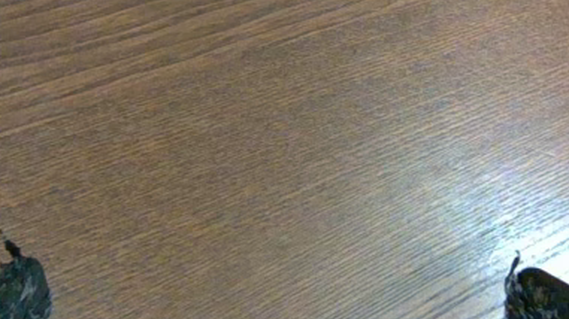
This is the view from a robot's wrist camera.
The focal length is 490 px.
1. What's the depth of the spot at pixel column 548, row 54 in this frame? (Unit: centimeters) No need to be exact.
25 centimeters
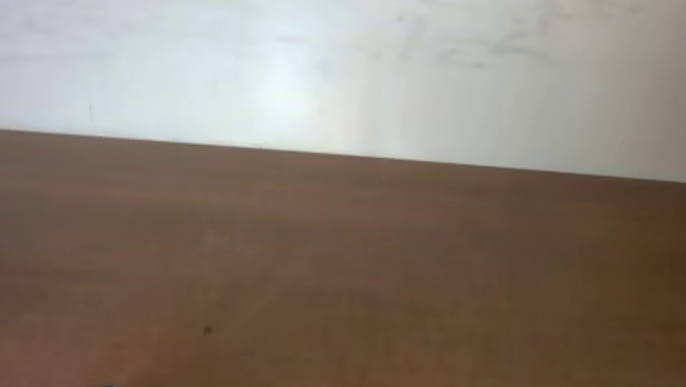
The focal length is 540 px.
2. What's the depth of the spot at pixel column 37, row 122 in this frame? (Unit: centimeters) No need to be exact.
66 centimeters
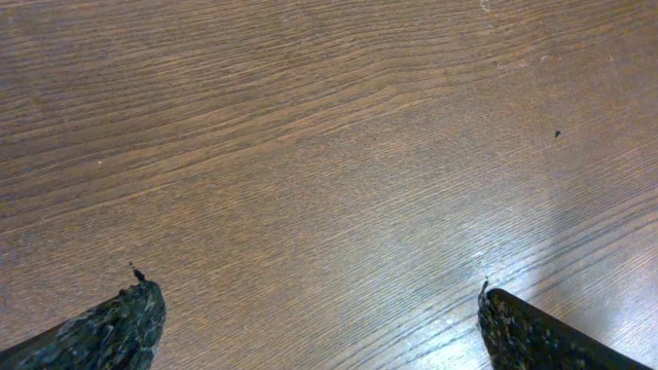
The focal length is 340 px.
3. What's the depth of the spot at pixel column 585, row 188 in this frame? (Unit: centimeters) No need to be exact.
27 centimeters
